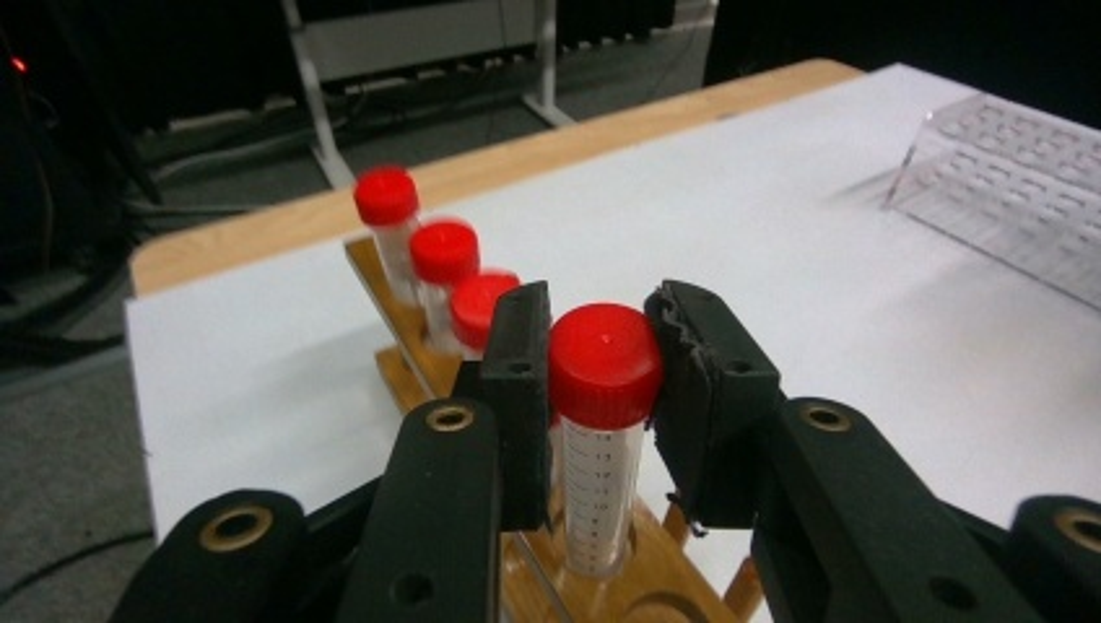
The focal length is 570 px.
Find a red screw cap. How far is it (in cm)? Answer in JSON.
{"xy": [445, 240], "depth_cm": 16.8}
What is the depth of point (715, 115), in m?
0.594
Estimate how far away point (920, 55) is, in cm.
109.9
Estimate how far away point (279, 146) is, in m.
1.786
